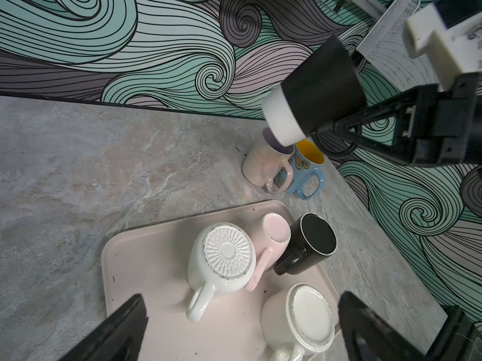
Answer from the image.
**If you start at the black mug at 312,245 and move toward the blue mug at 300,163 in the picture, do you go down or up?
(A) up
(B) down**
A

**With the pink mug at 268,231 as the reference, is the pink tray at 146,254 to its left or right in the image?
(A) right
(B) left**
B

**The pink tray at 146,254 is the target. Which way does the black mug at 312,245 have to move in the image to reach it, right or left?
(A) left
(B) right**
A

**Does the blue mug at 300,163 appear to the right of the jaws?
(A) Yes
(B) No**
A

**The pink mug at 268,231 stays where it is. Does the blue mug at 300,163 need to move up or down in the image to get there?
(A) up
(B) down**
B

